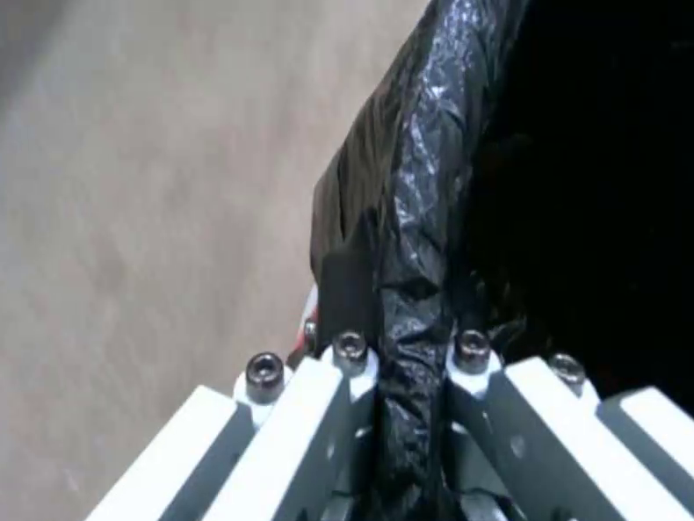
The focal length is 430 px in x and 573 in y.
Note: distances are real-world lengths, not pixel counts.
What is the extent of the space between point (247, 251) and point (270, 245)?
0.024 m

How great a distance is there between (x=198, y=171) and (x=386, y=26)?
12.06 inches

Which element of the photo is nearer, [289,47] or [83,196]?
[83,196]

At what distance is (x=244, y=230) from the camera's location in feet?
1.507

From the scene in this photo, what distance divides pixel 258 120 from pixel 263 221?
105 mm

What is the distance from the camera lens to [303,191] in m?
0.488

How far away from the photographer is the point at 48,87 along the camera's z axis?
477mm

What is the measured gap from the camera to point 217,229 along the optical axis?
454 mm

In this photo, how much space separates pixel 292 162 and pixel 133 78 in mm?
204

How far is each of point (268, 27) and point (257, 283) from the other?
276mm

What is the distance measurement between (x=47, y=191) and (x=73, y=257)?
0.067m

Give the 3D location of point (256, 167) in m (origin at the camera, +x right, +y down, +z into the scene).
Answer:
(-0.103, -0.080, 0.489)

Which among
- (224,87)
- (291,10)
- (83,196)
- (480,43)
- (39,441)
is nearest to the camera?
(480,43)

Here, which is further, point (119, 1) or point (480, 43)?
point (119, 1)

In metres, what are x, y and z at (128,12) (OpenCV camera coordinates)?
(-0.276, -0.236, 0.530)

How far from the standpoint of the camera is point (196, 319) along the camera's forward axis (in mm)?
421

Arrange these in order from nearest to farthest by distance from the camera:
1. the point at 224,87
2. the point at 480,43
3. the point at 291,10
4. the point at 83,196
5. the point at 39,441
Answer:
the point at 480,43 < the point at 39,441 < the point at 83,196 < the point at 224,87 < the point at 291,10

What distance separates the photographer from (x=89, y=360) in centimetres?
39.5

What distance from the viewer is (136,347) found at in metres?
0.405

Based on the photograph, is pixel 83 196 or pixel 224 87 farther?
pixel 224 87

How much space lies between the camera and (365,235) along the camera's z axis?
11.5 centimetres

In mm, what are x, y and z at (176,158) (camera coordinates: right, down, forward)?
(-191, -86, 475)

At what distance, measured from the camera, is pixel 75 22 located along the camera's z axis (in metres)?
0.512
